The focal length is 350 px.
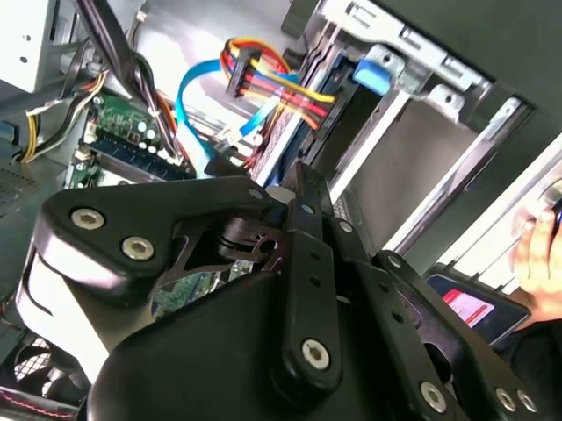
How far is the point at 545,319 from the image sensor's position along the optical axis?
45.0cm

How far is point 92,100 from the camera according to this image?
0.303 meters

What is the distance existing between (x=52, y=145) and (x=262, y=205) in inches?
11.62

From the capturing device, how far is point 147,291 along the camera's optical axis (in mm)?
70

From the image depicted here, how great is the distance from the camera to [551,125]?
151 mm

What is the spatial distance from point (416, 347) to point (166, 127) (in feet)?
0.769

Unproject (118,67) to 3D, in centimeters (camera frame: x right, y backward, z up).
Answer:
(-9.5, -20.2, 8.3)

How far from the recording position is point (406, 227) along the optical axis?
185 millimetres

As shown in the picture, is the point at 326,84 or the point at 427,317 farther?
the point at 326,84

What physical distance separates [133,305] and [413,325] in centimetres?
6.5

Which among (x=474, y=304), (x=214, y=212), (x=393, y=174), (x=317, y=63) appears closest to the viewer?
(x=214, y=212)

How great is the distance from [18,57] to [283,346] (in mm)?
171

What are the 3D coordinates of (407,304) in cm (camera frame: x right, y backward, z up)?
(4.1, -11.0, -3.1)

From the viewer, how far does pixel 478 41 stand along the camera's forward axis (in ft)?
0.445

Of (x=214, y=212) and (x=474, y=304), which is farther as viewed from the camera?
(x=474, y=304)

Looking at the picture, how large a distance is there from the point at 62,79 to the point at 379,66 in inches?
8.41

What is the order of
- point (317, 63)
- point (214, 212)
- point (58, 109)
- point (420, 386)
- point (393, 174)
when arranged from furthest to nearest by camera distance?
point (58, 109) → point (393, 174) → point (317, 63) → point (214, 212) → point (420, 386)

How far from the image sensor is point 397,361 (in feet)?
0.234

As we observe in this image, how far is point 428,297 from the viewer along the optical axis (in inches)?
4.27

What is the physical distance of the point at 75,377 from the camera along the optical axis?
31.8cm

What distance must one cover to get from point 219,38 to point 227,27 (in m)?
0.011

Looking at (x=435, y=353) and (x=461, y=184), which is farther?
(x=461, y=184)

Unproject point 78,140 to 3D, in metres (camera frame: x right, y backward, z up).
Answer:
(-0.177, -0.304, 0.060)
